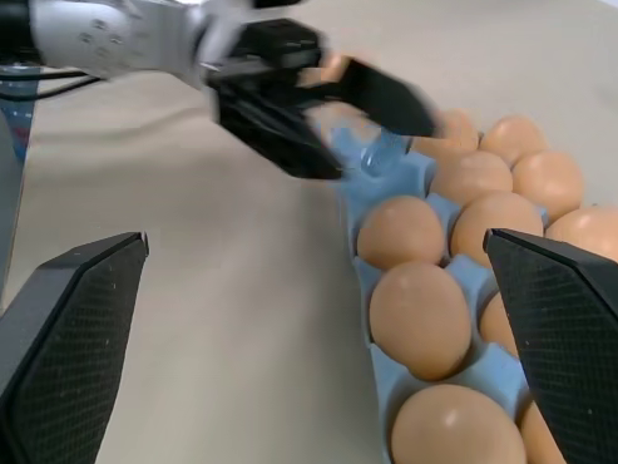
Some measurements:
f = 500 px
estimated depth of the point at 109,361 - 8.2 centimetres.
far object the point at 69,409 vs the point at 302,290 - The point at 302,290.
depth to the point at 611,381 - 6.8 centimetres.
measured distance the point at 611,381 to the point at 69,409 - 7.3 centimetres.
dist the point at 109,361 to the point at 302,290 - 18.5 centimetres.
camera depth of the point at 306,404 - 21.5 centimetres.
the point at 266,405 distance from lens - 21.3 centimetres.
